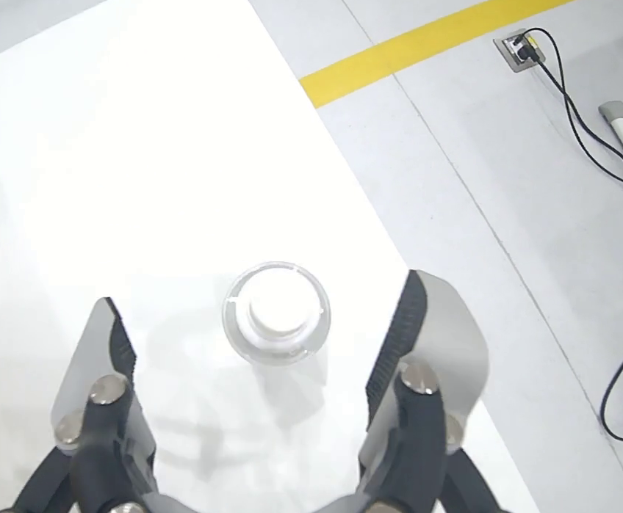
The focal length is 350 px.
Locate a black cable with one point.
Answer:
[613,164]

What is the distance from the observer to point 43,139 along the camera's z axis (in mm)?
218

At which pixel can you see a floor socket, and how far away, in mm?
(521,48), 1059 mm

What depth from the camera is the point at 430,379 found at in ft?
0.272

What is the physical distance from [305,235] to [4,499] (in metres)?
0.240

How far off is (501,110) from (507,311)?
53.6 centimetres

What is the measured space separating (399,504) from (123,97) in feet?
0.877

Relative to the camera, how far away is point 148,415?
0.197 meters

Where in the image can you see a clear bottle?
[277, 321]

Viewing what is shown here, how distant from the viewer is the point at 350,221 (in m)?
0.232

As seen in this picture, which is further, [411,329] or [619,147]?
[619,147]

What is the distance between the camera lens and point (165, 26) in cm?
24.2

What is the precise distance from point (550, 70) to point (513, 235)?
21.08 inches

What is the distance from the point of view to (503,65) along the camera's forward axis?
40.54 inches

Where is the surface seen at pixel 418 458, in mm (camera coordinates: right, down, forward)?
(21, 41, 70)

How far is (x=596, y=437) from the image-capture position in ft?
2.722

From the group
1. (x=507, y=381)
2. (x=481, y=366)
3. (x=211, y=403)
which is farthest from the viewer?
(x=507, y=381)

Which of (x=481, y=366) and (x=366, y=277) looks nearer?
(x=481, y=366)

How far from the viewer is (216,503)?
0.628 ft

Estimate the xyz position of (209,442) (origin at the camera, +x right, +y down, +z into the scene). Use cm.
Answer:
(-6.1, 11.2, 19.8)
